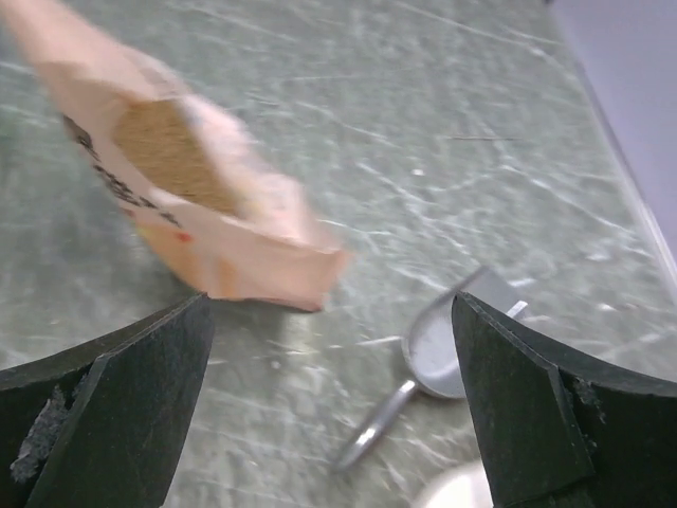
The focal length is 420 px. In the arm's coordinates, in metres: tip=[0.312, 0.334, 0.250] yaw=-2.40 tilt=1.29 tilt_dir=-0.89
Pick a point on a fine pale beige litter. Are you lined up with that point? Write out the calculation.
Fine pale beige litter: pixel (153, 137)
Where the gripper would land if it went straight down: (289, 378)
Offset right in the picture ~ -0.082 m
Offset up in the picture ~ 0.083 m
Picture right, in the arm's axes = (cos(yaw), sin(yaw)) = (cos(-2.40), sin(-2.40)) = (-0.737, -0.675)
Picture up, in the arm's axes = (-sin(yaw), cos(yaw)) = (0.675, -0.737)
Move = offset right * picture right + offset up * picture up = -0.082 * (-0.737, -0.675) + 0.083 * (0.675, -0.737) = (0.116, -0.006) m
Goal = tip + move = (0.312, 0.334) + (0.116, -0.006) = (0.428, 0.328) m
Distance to move = sqrt(0.116**2 + (-0.006)**2) = 0.116 m
Lined up (within 0.02 m)? 0.116 >= 0.02, so no
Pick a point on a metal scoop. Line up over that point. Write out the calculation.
Metal scoop: pixel (428, 348)
Where the gripper would land if it went straight down: (289, 378)
Offset right in the picture ~ 0.130 m
Offset up in the picture ~ 0.031 m
Picture right, in the arm's axes = (cos(yaw), sin(yaw)) = (cos(-2.40), sin(-2.40)) = (-0.737, -0.675)
Picture up, in the arm's axes = (-sin(yaw), cos(yaw)) = (0.675, -0.737)
Move = offset right * picture right + offset up * picture up = 0.130 * (-0.737, -0.675) + 0.031 * (0.675, -0.737) = (-0.075, -0.111) m
Goal = tip + move = (0.312, 0.334) + (-0.075, -0.111) = (0.237, 0.223) m
Distance to move = sqrt((-0.075)**2 + (-0.111)**2) = 0.134 m
Lined up already (within 0.02 m)? 0.134 >= 0.02, so no
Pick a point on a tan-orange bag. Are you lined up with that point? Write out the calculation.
Tan-orange bag: pixel (231, 222)
Where the gripper would land if it went straight down: (289, 378)
Offset right in the picture ~ -0.043 m
Offset up in the picture ~ 0.050 m
Picture right, in the arm's axes = (cos(yaw), sin(yaw)) = (cos(-2.40), sin(-2.40)) = (-0.737, -0.675)
Picture up, in the arm's axes = (-sin(yaw), cos(yaw)) = (0.675, -0.737)
Move = offset right * picture right + offset up * picture up = -0.043 * (-0.737, -0.675) + 0.050 * (0.675, -0.737) = (0.065, -0.008) m
Goal = tip + move = (0.312, 0.334) + (0.065, -0.008) = (0.377, 0.326) m
Distance to move = sqrt(0.065**2 + (-0.008)**2) = 0.065 m
Lined up (within 0.02 m)? 0.065 >= 0.02, so no
